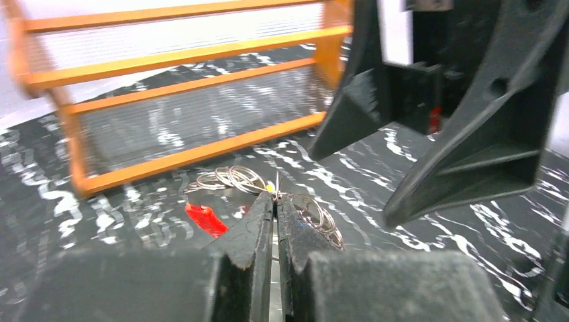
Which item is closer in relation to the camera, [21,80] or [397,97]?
[397,97]

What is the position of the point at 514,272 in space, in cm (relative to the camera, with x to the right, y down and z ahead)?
(32.0, 14.8, 38.9)

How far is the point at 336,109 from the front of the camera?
0.697ft

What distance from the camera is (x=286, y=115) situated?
54.2cm

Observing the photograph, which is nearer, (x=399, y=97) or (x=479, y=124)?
(x=479, y=124)

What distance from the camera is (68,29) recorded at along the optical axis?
14.93 inches

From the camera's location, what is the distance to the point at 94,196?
15.50 inches

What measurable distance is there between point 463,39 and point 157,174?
1.319ft

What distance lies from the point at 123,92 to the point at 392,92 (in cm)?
50.0

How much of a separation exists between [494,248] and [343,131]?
0.35 meters

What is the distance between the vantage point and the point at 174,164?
420 millimetres

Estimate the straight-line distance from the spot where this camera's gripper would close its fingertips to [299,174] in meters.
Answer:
0.31

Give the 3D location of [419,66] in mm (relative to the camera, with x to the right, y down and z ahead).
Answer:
(96, -67, 196)

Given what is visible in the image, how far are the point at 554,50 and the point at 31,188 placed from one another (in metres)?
0.53

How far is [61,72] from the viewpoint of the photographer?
31.0 cm

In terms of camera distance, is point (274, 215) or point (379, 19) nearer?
point (274, 215)

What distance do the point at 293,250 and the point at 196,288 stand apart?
47 mm

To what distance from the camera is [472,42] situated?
15.6 cm

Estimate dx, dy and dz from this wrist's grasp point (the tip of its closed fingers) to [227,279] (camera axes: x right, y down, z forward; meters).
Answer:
(-0.005, -0.001, -0.107)

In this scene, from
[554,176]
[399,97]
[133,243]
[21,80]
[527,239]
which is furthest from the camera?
[554,176]

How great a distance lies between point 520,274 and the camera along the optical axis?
1.276 ft

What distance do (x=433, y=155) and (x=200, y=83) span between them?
1.611 feet

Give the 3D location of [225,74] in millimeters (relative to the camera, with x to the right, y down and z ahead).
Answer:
(-115, -191, 617)

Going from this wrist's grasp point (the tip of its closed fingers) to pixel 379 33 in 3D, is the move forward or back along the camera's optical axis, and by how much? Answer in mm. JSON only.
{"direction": "forward", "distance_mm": 52}

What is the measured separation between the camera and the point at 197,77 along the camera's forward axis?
599mm

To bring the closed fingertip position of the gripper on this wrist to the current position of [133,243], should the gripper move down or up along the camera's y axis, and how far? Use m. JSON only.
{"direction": "down", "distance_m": 0.081}

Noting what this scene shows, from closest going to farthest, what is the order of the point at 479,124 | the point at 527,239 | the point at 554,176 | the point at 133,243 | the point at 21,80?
the point at 479,124 < the point at 21,80 < the point at 133,243 < the point at 527,239 < the point at 554,176
